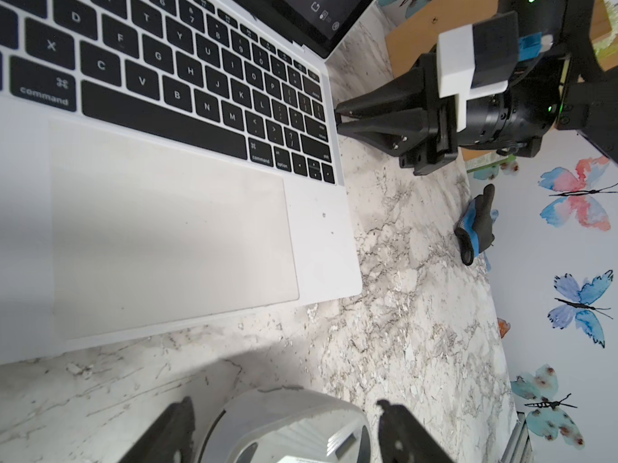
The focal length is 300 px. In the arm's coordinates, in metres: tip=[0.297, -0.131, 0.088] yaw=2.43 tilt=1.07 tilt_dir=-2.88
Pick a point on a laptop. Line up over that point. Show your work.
Laptop: pixel (96, 179)
Spot straight below the gripper: (175, 399)
Error right in the image ≈ -0.051 m
Error up in the image ≈ 0.088 m
Image right, in the arm's axes = (cos(yaw), sin(yaw)) = (cos(2.43), sin(2.43)) = (-0.757, 0.653)
Image up, in the arm's axes = (-sin(yaw), cos(yaw)) = (-0.653, -0.757)
Move = error right · image right + error up · image up = -0.051 · (-0.757, 0.653) + 0.088 · (-0.653, -0.757) = (-0.019, -0.100) m
New position = tip + move = (0.297, -0.131) + (-0.019, -0.100) = (0.278, -0.231) m
Length of the move = √((-0.019)² + (-0.100)²) = 0.102 m
Lined up already (within 0.02 m)? 0.102 ≥ 0.02, so no
